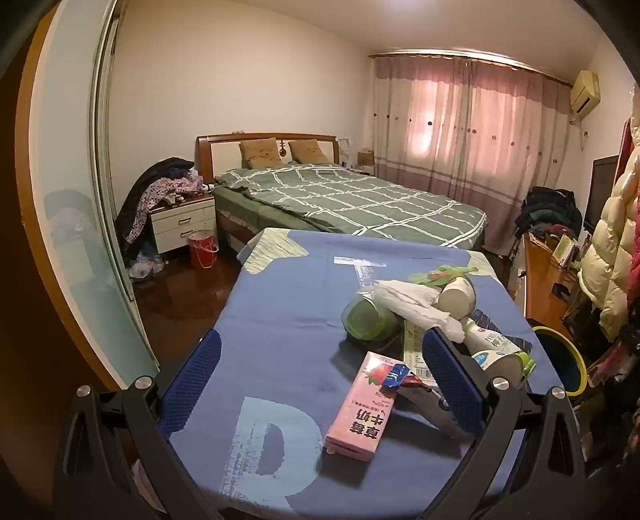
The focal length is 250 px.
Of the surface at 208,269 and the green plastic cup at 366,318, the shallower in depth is the green plastic cup at 366,318.
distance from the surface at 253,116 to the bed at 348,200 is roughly 149.4 cm
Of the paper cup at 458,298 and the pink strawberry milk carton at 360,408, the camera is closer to the pink strawberry milk carton.
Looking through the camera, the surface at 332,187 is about 212.0 cm away.
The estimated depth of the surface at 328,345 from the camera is 33.2 cm.
